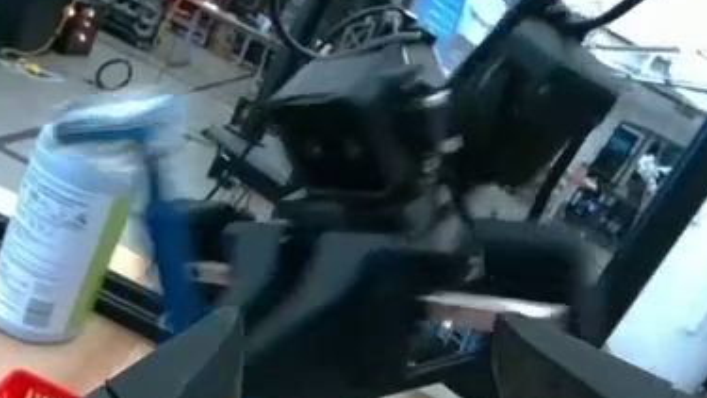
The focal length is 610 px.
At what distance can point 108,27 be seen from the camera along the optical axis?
5143mm

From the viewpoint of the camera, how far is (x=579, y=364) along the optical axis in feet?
0.27

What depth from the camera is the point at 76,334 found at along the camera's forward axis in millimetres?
690

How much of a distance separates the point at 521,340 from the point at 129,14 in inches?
222.50

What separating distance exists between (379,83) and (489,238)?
0.07 metres

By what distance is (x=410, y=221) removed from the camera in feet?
0.78

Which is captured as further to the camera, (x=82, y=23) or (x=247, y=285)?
(x=82, y=23)

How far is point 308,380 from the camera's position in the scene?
204 millimetres

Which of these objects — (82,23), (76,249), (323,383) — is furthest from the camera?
(82,23)

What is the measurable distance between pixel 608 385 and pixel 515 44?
212mm

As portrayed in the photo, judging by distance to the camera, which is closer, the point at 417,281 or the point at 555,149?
the point at 417,281

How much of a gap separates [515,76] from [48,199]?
20.48 inches

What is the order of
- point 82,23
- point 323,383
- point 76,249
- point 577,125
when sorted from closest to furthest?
point 323,383 < point 577,125 < point 76,249 < point 82,23

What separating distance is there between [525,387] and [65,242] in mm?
627

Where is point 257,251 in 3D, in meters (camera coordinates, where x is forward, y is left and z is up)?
(0.234, 0.038, -0.021)

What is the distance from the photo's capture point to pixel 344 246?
221mm

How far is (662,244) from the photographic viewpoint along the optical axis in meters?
0.64

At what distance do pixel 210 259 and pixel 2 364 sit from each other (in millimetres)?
444

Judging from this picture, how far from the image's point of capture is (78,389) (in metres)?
0.61

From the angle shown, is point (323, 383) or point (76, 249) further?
point (76, 249)

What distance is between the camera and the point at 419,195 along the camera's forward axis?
242mm

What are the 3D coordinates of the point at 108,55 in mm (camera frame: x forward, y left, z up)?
(5161, 2106, 1224)

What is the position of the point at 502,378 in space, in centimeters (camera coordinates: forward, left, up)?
(10.5, -2.5, -3.1)
